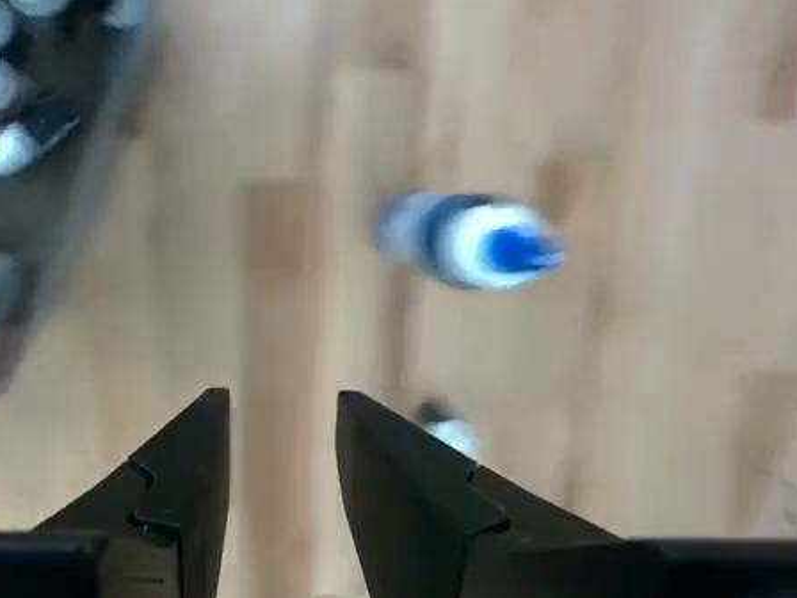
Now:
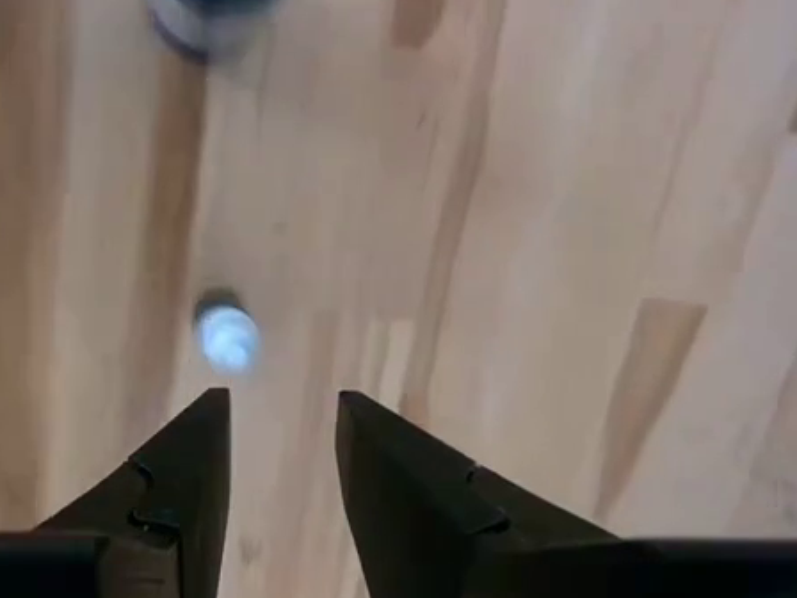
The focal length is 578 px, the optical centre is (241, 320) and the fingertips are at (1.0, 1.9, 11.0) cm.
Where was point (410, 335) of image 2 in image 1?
[569, 421]
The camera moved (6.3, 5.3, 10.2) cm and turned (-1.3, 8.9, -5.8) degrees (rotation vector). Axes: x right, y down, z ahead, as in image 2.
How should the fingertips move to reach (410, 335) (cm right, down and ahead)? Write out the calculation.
Match in image 1: (569, 421)
Lens distortion: small
Without the rotation = (569, 421) rotated by (1.3, -8.9, 5.8) degrees = (448, 427)
Shift in y = 427 − 335 = 92 px
Pixels from centre = 427 − 320 = 107 px
Depth = (focal length × move down − pixels from centre × move ahead) ÷ shift = (578 × 5.3 − 107 × 10.2) ÷ 92 = (3063.4 − 1091.4) ÷ 92 = 1972 ÷ 92 = 21.4 cm
Right of the camera = (x − centre x) × depth ÷ focal length = (410 − 241) × 21.4 ÷ 578 = 6.3 cm
Down from the camera = (y − centre y) × depth ÷ focal length = (335 − 320) × 21.4 ÷ 578 = 0.6 cm
From the fingertips = (right, down, depth) − fingertips = (6.3, 0.6, 21.4) − (1.0, 1.9, 11.0) = (5.3, -1.3, 10.4) cm
If I closed now, would that point be between the fingertips? no
